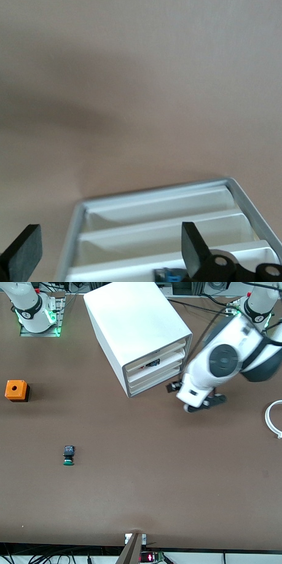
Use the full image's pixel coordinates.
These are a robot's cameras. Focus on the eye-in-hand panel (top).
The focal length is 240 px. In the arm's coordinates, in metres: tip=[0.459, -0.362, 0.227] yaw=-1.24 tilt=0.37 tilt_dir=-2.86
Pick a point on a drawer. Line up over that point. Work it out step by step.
Drawer: at (132, 265)
Going straight down, the gripper lands at: (123, 111)
Gap right in the picture ≈ 0.012 m
Gap up in the picture ≈ -0.149 m
Picture right, in the arm's axes = (cos(yaw), sin(yaw)) = (cos(-1.24), sin(-1.24)) = (0.325, -0.946)
Picture up, in the arm's axes = (-sin(yaw), cos(yaw)) = (0.946, 0.325)
Move = gap right × picture right + gap up × picture up = 0.012 × (0.325, -0.946) + (-0.149) × (0.946, 0.325) = (-0.137, -0.060) m
New position = tip + move = (0.459, -0.362) + (-0.137, -0.060) = (0.322, -0.422) m
Length of the move = √((-0.137)² + (-0.060)²) = 0.150 m
Lined up before the move (within 0.02 m)? 0.150 ≥ 0.02, so no
